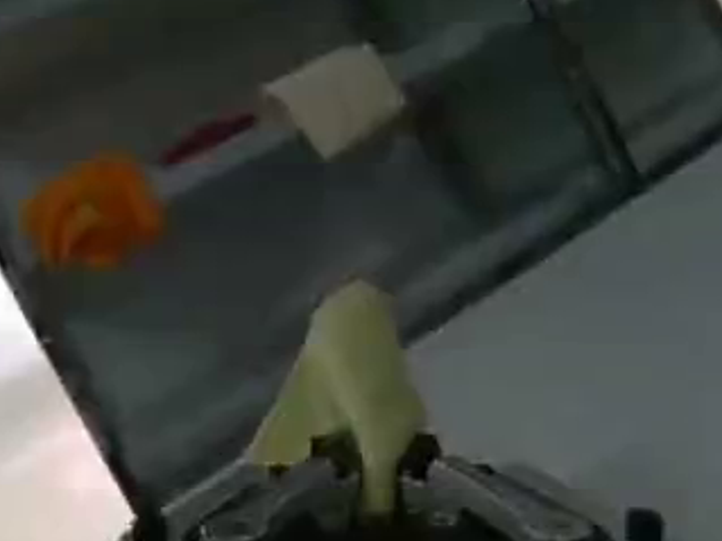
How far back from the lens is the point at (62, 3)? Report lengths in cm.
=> 113.2 cm.
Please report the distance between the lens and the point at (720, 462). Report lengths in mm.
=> 280 mm.
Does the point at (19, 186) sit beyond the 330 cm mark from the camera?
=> No.
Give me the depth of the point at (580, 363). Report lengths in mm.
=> 437 mm.
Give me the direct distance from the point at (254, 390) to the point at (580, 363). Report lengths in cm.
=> 77.4 cm.
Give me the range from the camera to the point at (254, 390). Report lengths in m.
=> 1.143 m.
